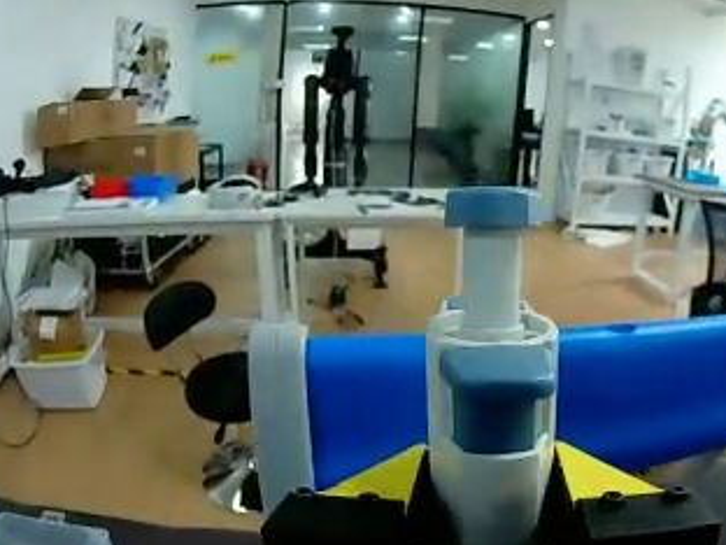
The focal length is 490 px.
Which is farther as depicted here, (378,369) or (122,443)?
(122,443)

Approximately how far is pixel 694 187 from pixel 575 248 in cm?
125.1

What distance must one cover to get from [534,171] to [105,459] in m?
5.361

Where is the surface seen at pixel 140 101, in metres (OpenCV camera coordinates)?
(-2.106, -1.491, 4.007)

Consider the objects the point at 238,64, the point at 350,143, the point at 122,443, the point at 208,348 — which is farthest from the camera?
the point at 238,64

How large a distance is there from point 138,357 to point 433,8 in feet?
15.889

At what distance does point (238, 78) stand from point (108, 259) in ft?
10.817

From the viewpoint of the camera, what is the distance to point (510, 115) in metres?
5.535

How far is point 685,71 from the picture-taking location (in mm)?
3869

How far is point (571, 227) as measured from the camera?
163.21 inches

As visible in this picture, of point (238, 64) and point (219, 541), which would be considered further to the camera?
point (238, 64)

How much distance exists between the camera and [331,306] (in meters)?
2.799

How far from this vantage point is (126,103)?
10.487ft

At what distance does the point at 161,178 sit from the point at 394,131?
4.102 meters

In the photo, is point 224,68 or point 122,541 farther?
point 224,68

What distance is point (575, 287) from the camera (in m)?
2.979

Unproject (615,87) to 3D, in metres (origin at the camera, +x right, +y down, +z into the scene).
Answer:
(2.236, -1.728, 3.867)

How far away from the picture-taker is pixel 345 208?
1749mm

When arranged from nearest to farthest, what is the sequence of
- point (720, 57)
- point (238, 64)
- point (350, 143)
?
point (350, 143)
point (720, 57)
point (238, 64)

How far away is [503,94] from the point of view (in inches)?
214.53

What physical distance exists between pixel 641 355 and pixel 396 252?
139.26 inches

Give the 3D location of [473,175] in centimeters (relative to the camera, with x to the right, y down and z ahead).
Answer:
(131.2, -117.0, 578.1)

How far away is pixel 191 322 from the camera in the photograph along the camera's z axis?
1.420 m
